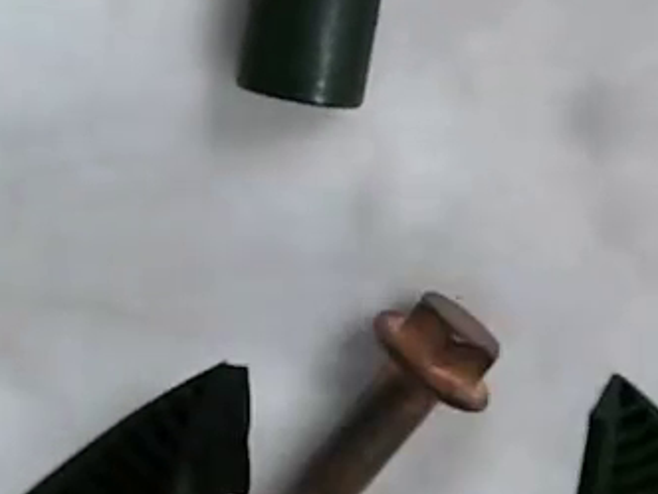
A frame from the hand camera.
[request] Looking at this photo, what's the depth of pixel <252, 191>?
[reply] Pixel <252, 191> lies at roughly 139 mm from the camera.
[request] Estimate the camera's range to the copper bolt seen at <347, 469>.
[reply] The scene depth at the copper bolt seen at <347, 469> is 140 mm.
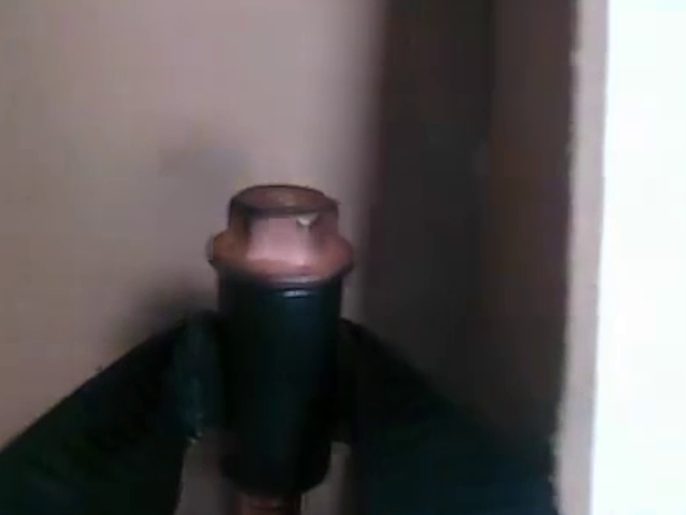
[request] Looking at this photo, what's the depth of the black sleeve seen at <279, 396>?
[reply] The black sleeve seen at <279, 396> lies at roughly 121 mm from the camera.
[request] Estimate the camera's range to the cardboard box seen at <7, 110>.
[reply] The scene depth at the cardboard box seen at <7, 110> is 160 mm.
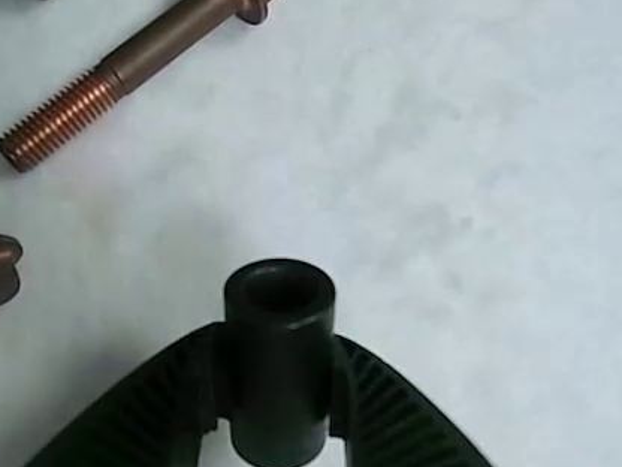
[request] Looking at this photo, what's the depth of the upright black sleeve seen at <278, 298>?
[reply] The upright black sleeve seen at <278, 298> lies at roughly 126 mm from the camera.
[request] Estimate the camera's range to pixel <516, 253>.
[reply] The scene depth at pixel <516, 253> is 167 mm.
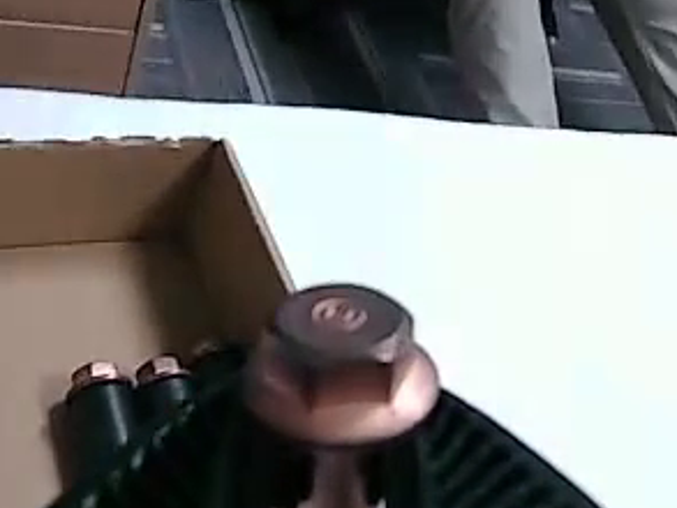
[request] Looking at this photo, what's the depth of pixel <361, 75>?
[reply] Pixel <361, 75> lies at roughly 1680 mm from the camera.
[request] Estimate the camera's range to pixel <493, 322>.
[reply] The scene depth at pixel <493, 322> is 425 mm.
